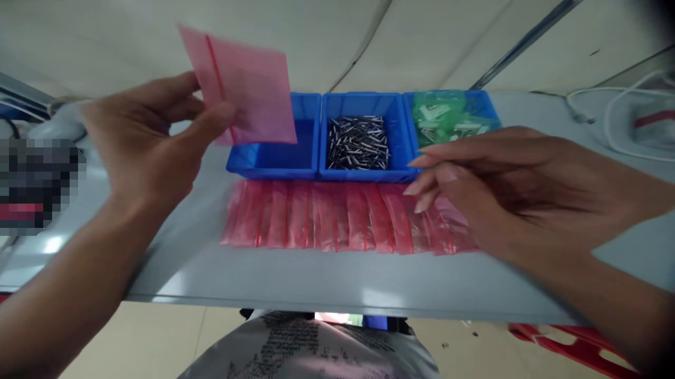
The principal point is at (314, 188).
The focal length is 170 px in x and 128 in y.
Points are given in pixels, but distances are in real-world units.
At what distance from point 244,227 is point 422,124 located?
0.26 m

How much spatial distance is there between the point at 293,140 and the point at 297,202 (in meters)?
0.09

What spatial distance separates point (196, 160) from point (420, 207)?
18.8cm

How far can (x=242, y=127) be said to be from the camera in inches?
6.04

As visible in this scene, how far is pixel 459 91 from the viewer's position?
7.78 inches

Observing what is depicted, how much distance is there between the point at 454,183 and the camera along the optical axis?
10.3 cm

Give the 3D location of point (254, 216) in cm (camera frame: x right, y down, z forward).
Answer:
(-6.9, 4.3, 19.0)

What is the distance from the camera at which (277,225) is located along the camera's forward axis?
0.18 meters

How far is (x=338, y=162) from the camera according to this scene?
21.2 cm

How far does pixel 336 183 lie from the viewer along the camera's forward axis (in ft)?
0.69

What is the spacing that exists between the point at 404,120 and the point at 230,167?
0.21 metres

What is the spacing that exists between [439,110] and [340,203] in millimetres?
183

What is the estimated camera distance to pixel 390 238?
176mm

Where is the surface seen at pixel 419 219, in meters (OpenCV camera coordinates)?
(0.113, 0.046, 0.182)

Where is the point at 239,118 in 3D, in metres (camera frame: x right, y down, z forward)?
(-0.068, -0.083, 0.150)

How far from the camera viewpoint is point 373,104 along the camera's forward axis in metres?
0.22

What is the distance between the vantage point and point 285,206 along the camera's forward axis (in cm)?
19.1
